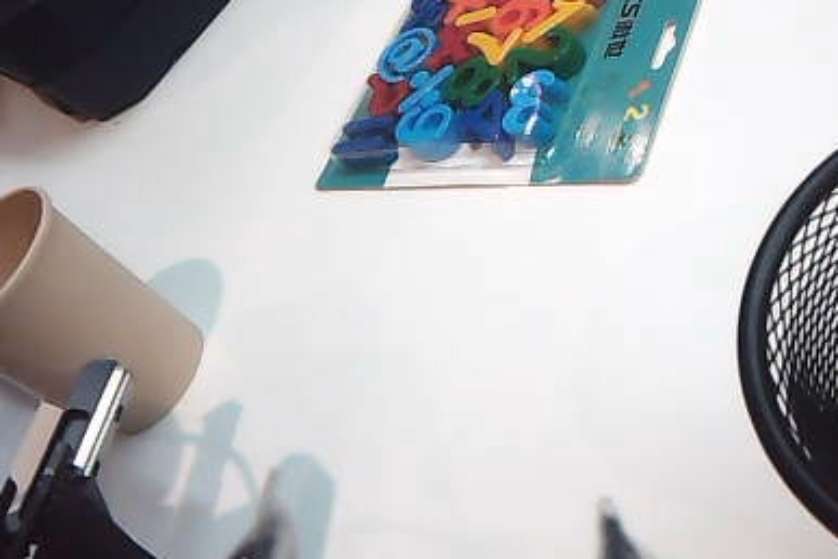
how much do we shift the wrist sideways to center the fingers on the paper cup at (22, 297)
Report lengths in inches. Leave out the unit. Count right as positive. -7.0
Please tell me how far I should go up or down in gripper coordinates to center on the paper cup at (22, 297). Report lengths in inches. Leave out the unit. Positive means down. 5.9
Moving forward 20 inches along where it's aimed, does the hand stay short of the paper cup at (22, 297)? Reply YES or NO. NO.
